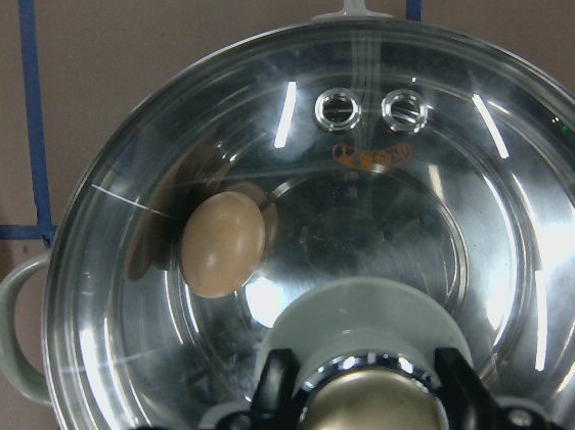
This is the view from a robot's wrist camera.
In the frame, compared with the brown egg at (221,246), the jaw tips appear lower.
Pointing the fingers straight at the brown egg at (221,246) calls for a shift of 66 mm to the left and 30 mm up.
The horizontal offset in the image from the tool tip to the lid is 60 mm to the right.
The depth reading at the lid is 246 mm.
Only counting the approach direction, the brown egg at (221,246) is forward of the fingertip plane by 81 mm.
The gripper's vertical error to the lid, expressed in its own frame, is 61 mm up.
